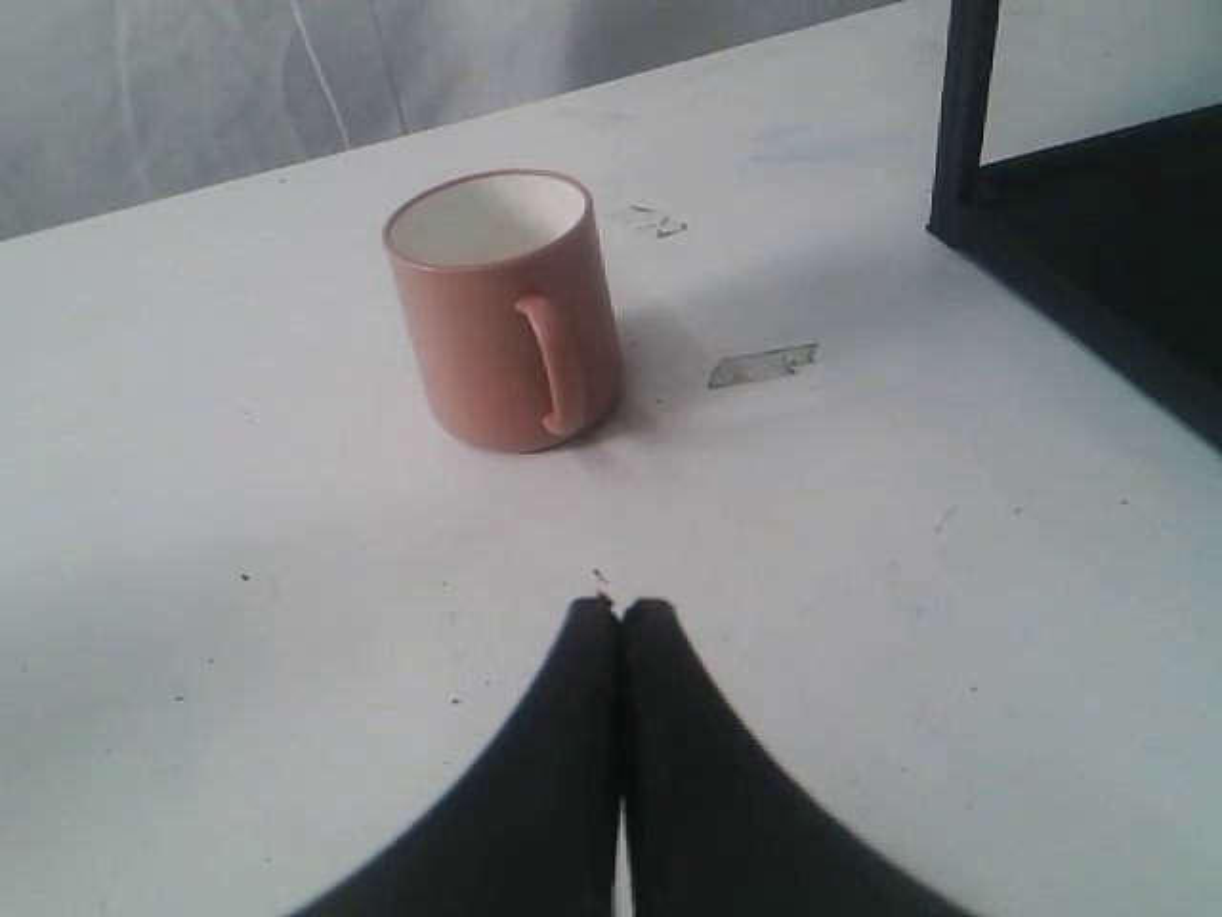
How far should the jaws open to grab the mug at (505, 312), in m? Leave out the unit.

0.079

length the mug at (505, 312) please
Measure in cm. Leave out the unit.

11.8

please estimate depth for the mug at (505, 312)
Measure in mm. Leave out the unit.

335

